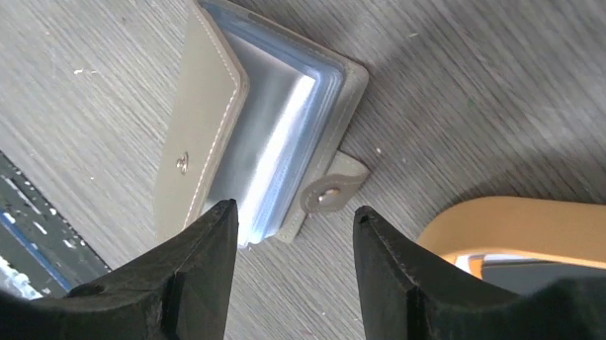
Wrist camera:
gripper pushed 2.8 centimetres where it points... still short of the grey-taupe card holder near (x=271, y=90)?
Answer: yes
